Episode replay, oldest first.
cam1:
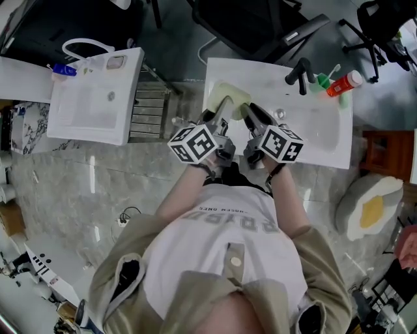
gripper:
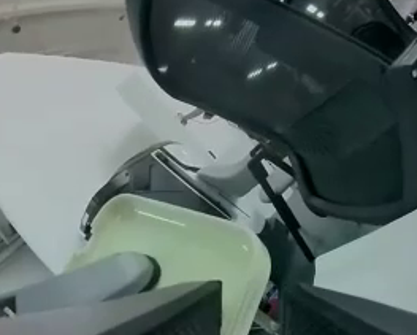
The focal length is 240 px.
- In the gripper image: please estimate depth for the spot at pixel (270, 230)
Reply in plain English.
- It's roughly 1.334 metres from the lens.
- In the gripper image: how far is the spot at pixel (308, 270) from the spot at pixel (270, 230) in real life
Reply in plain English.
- Estimated: 0.341 metres.
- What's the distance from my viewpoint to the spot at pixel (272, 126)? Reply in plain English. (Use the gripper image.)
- Approximately 0.568 metres.
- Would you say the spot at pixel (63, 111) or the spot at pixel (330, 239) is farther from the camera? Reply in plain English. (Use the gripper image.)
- That would be the spot at pixel (63, 111).
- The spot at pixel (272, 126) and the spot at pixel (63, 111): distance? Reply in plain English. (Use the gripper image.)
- My estimate is 2.569 metres.
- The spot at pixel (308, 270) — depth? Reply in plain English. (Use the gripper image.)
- Estimated at 1.048 metres.
